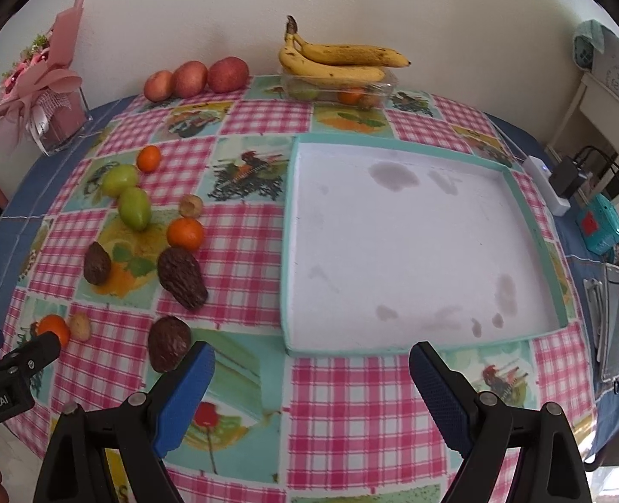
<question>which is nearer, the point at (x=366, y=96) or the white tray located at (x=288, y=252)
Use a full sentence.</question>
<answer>Between the point at (x=366, y=96) and the white tray located at (x=288, y=252), the one closer to the camera is the white tray located at (x=288, y=252).</answer>
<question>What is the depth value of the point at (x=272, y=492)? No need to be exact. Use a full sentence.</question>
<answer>In this image, the depth of the point at (x=272, y=492) is roughly 122 millimeters.</answer>
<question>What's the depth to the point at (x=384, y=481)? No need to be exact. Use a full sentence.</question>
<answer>Relative to the camera, the point at (x=384, y=481) sits at a depth of 127 millimeters.</answer>
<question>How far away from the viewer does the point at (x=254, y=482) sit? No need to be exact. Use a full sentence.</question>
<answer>The camera's distance to the point at (x=254, y=482) comes out to 126 millimeters.</answer>
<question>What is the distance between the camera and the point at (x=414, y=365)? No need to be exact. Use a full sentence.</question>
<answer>The point at (x=414, y=365) lies at roughly 97 millimeters from the camera.</answer>
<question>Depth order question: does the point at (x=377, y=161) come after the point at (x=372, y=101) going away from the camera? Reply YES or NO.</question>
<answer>NO.</answer>
